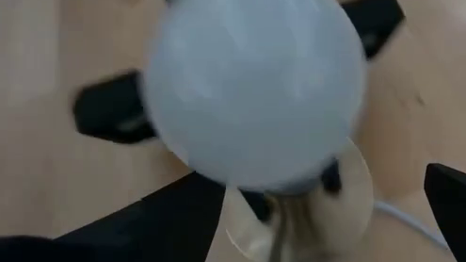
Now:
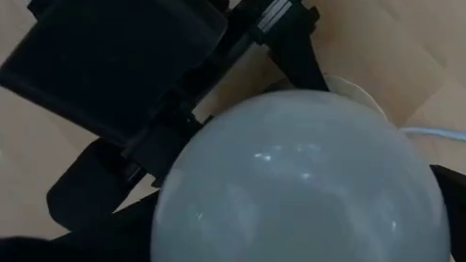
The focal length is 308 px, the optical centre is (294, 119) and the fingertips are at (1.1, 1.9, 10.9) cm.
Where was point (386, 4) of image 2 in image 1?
[404, 104]
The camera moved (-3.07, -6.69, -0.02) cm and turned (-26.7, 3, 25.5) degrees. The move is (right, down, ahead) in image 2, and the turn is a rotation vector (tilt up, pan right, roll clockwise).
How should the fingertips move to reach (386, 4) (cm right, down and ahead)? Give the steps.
Match in image 1: (404, 104)
Lens distortion: small
Corrected for the turn = (404, 104) rotated by (26.7, -3, -25.5) degrees = (350, -103)
Shift in y = -103 - 4 = -107 px
Pixels from centre = -103 - 119 = -222 px
Depth = (focal length × move down - pixels from centre × move ahead) / shift = (308 × (-6.69) - (-222) × (-0.02)) / (-107) = (-2060.52 - 4.44) / (-107) = -2064.96 / (-107) = 19.3 cm
Right of the camera = (x - centre x) × depth / focal length = (386 - 294) × 19.3 / 308 = 5.8 cm
Down from the camera = (y - centre y) × depth / focal length = (4 - 119) × 19.3 / 308 = -7.2 cm
Offset = (right, down, depth) - fingertips = (5.8, -7.2, 19.3) - (1.1, 1.9, 10.9) = (4.7, -9.1, 8.4) cm
Between the fingers? no
